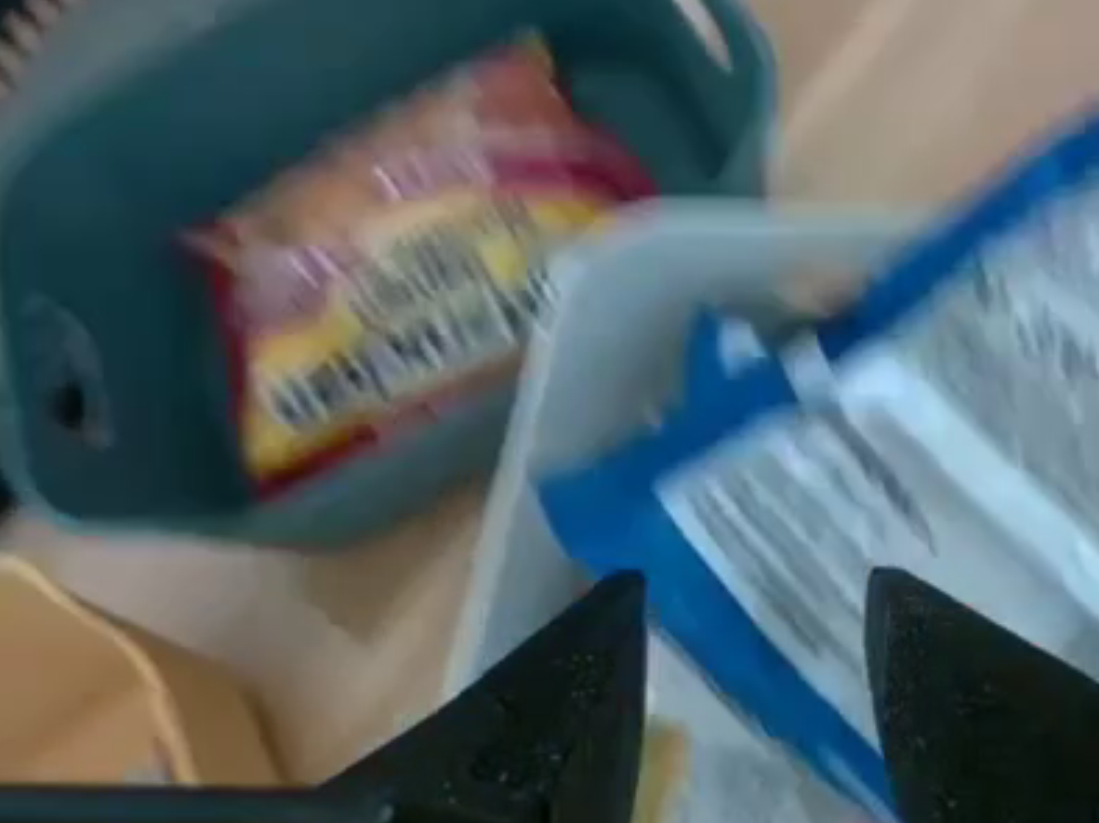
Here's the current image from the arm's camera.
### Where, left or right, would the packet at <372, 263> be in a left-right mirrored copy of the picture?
right

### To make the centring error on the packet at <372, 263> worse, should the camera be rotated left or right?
right

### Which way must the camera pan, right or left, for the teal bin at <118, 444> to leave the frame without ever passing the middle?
right

